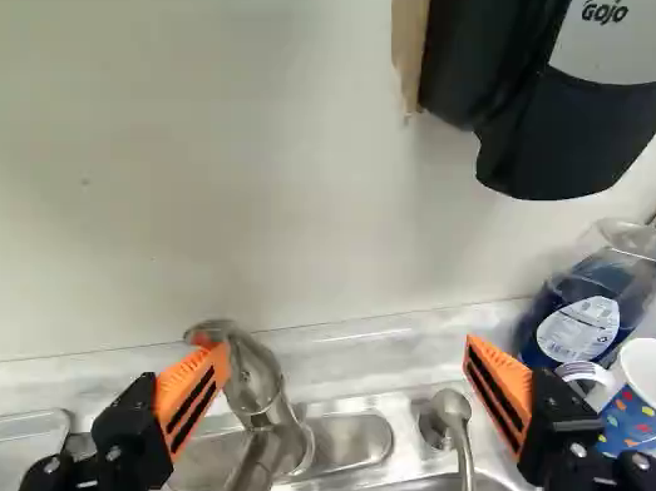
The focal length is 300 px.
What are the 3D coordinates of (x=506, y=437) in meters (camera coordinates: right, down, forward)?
(0.080, 0.086, 0.122)

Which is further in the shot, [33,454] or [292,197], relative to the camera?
[33,454]

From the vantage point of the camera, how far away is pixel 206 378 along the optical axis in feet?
0.50

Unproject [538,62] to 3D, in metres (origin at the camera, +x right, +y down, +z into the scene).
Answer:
(0.090, -0.078, 0.129)

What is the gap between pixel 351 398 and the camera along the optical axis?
38.2 cm

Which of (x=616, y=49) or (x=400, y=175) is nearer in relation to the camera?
(x=616, y=49)

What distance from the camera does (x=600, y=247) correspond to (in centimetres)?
26.4

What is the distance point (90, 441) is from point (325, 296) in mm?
350

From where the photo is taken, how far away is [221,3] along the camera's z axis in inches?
7.12

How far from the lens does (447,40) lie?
176 millimetres

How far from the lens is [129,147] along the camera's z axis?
8.74 inches

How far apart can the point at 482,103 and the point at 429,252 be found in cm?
17.7

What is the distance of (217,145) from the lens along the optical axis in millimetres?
228

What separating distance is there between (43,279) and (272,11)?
29.8 cm

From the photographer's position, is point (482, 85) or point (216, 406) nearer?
point (482, 85)

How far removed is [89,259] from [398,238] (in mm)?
283

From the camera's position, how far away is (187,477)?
0.32m

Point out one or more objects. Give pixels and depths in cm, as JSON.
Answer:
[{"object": "cup", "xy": [651, 398], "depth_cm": 22.7}, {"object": "small metal spout", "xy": [449, 427], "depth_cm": 30.1}]
